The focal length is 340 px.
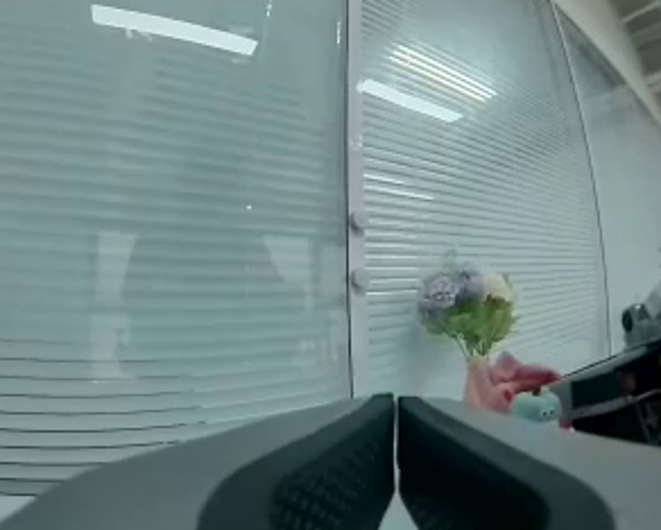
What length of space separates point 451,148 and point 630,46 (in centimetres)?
297.2

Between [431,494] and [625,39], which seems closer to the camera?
[431,494]

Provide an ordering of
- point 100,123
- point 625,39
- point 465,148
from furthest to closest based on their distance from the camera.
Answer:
point 625,39 → point 465,148 → point 100,123

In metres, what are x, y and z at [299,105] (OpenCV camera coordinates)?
(-0.060, -0.276, 0.561)

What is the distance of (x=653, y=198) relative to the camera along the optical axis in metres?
1.550

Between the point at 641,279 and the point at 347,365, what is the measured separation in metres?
1.669

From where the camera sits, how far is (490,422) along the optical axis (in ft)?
0.268

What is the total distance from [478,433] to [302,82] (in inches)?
24.35

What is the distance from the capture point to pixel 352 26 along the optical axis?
1.982ft

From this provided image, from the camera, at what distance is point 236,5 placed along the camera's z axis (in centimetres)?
51.3

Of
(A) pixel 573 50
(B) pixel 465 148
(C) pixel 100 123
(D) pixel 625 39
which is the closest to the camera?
(C) pixel 100 123

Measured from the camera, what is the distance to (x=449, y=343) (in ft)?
2.193

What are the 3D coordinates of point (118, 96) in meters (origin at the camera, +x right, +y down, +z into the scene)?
(-0.314, -0.232, 0.433)

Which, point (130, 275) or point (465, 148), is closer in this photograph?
point (130, 275)

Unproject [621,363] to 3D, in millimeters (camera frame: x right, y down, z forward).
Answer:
(190, 73, 176)

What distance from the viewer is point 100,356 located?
413mm

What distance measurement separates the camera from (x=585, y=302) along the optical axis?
3.137 ft

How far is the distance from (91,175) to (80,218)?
5.9 cm

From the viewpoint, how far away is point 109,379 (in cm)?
41.6

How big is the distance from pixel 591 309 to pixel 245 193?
1.161 metres

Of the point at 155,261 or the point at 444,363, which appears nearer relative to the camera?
the point at 155,261

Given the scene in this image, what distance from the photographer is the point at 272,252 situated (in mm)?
528

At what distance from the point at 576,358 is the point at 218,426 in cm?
102.1
